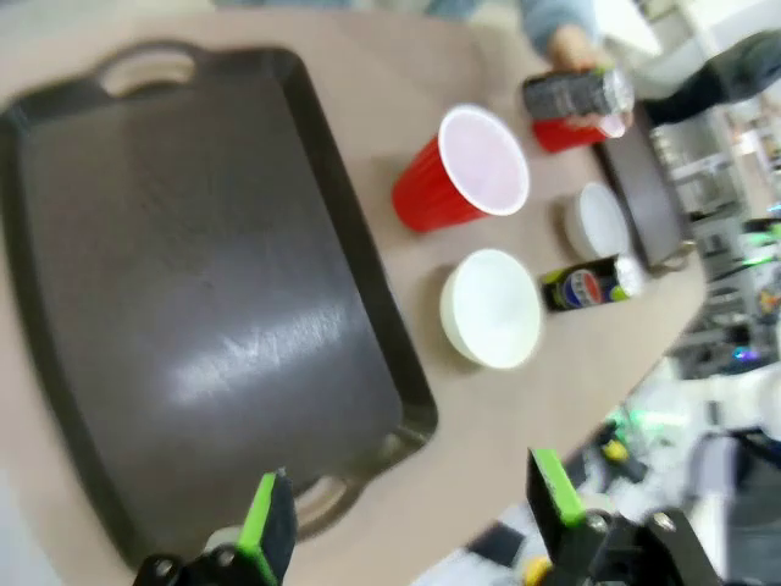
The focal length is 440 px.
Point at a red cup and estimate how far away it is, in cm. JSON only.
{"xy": [448, 198], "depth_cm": 34.8}
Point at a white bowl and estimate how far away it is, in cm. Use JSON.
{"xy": [489, 304], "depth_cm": 41.7}
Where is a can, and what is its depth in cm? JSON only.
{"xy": [611, 280], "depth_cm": 41.9}
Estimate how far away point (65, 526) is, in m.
0.23
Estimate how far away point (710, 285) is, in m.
2.05
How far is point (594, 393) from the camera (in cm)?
53.4
